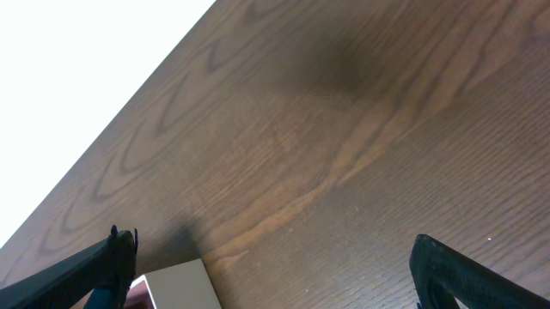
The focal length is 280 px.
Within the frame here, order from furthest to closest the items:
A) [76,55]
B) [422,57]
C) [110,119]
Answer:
1. [110,119]
2. [76,55]
3. [422,57]

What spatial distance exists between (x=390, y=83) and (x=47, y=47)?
0.43 meters

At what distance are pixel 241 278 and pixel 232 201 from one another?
96 mm

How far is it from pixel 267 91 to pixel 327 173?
0.14 m

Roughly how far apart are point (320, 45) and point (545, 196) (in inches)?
10.24

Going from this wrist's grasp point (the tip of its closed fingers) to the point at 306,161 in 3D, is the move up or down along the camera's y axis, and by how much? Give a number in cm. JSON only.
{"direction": "up", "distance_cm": 2.5}

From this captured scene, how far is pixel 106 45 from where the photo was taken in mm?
403

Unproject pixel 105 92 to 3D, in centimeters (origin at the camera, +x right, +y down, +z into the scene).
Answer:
(-28.2, -10.3, 46.6)

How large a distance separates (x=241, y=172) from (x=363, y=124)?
166 mm

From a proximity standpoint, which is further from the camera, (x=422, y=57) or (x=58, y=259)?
(x=58, y=259)

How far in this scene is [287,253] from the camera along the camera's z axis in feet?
1.06

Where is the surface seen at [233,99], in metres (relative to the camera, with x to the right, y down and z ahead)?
(-0.055, -0.077, 0.394)

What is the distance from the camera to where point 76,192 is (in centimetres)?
54.4

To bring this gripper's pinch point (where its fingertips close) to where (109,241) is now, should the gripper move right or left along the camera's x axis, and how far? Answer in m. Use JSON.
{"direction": "left", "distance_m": 0.051}

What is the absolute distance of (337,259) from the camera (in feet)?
0.97

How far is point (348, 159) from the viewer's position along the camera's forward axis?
30.5 cm

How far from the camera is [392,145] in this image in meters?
0.29

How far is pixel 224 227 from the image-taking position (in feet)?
1.21

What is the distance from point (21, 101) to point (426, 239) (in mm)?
533

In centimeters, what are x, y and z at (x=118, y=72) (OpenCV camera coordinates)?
(-25.0, -13.1, 44.9)

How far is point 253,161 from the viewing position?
363 mm

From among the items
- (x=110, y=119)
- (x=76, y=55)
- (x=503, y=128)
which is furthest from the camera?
(x=110, y=119)

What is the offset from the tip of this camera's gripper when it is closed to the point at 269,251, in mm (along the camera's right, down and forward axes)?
(-3, 83, 239)

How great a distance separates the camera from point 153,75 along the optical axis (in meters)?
0.48

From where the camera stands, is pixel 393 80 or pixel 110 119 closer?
pixel 393 80

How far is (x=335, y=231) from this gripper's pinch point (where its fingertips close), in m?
0.22

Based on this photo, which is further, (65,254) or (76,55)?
(65,254)
